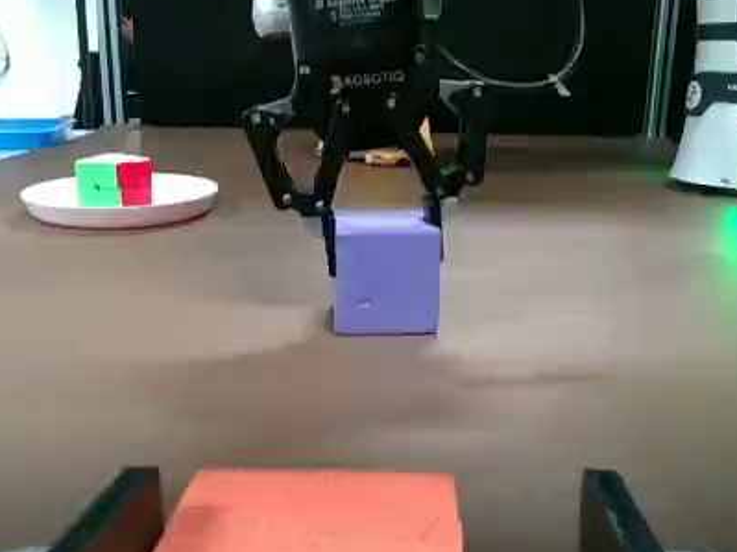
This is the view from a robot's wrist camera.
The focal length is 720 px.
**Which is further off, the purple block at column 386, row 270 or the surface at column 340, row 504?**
The purple block at column 386, row 270

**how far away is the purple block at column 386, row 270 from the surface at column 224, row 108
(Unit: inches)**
Approx. 48.4 inches

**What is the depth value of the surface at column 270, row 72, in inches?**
Approx. 59.5 inches

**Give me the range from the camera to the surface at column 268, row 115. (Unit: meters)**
Approx. 0.388 meters

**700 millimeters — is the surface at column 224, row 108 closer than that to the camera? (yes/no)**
No

